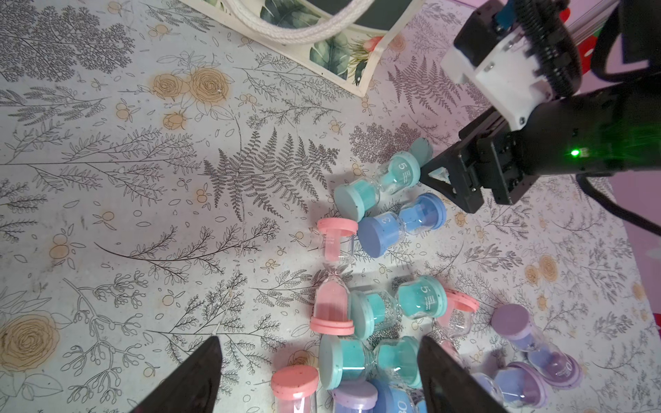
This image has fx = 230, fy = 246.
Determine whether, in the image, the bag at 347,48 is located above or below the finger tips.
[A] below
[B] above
B
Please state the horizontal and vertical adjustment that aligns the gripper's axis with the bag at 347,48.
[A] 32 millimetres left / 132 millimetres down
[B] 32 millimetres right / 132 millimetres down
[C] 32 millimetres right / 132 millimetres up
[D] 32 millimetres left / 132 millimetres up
C
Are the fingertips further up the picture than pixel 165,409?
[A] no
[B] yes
B
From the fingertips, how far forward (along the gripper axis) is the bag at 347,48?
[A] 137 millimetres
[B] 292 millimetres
B
